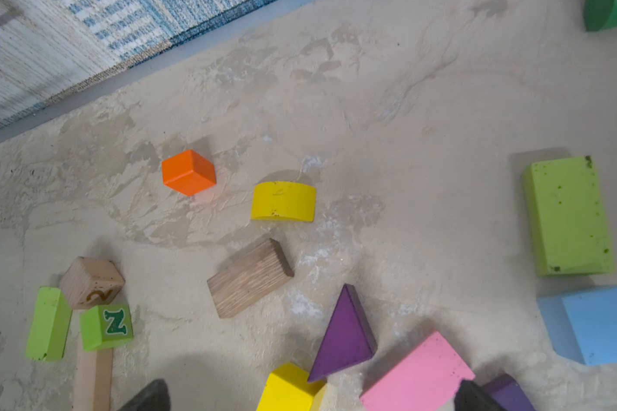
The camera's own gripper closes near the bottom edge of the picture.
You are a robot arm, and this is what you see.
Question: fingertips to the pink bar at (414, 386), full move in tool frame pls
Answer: You'd move 5.7 centimeters right, 5.9 centimeters down and 5.3 centimeters forward.

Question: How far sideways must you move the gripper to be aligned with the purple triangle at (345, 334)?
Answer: 1.8 centimeters right, roughly.

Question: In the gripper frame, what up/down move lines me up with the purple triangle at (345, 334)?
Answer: It's 3.7 centimeters down in the gripper's frame.

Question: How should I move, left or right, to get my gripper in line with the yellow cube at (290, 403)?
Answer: That's left.

